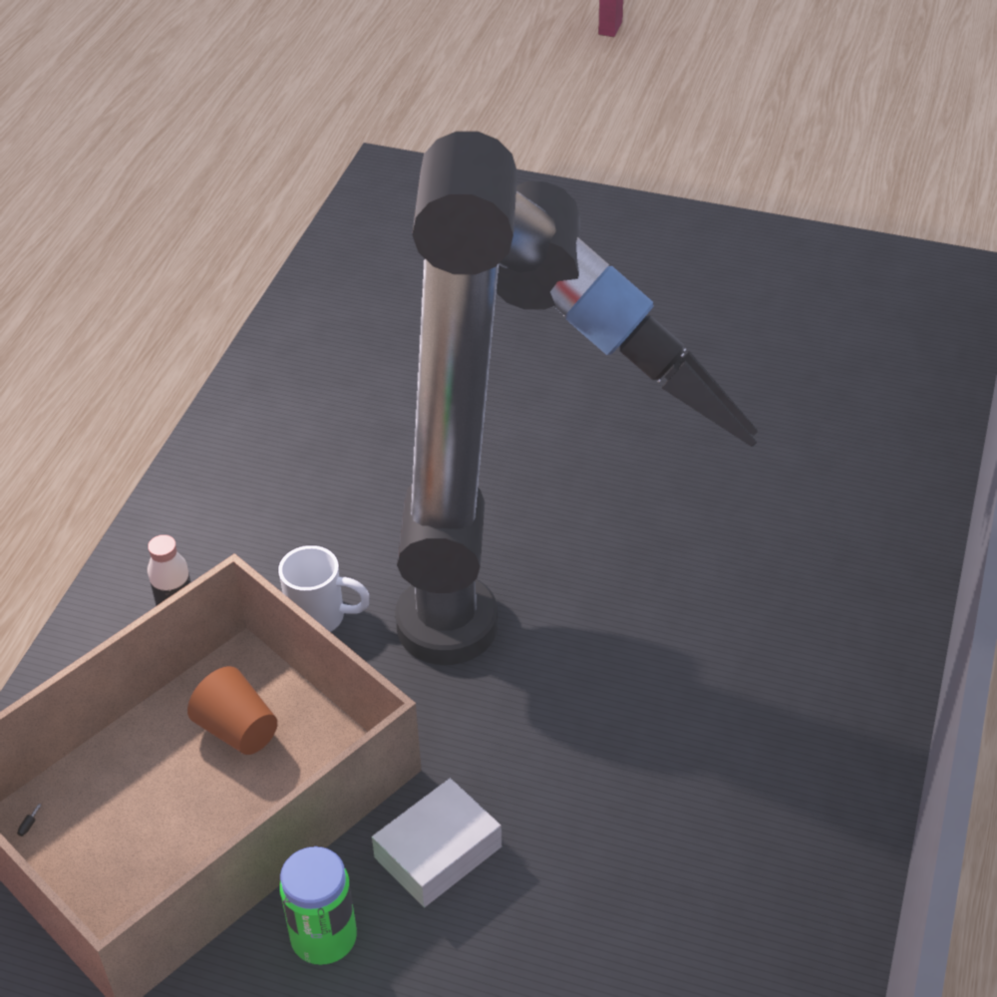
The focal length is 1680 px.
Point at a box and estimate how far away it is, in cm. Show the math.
Position in the image: (437, 841)
Edge pixels: (393, 875), (481, 806)
Size in the image = sqrt((481 - 393)^2 + (875 - 806)^2) = 112 px
Real size ≈ 11.4 cm
Depth = focal length * real size / size in the image = 1680 * 11.4 / 112 = 171.0 cm
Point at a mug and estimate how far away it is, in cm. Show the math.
Position in the image: (319, 585)
Edge pixels: (288, 554), (347, 613)
Size in the image = sqrt((347 - 288)^2 + (613 - 554)^2) = 83 px
Real size ≈ 9.8 cm
Depth = focal length * real size / size in the image = 1680 * 9.8 / 83 = 198.4 cm
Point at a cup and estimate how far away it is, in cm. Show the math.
Position in the image: (232, 711)
Edge pixels: (201, 681), (265, 745)
Size in the image = sqrt((265 - 201)^2 + (745 - 681)^2) = 91 px
Real size ≈ 9.7 cm
Depth = focal length * real size / size in the image = 1680 * 9.7 / 91 = 179.1 cm
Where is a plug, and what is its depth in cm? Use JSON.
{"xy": [28, 822], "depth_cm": 177.7}
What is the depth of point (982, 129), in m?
3.758
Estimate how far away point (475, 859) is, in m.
1.733
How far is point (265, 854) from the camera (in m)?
1.681
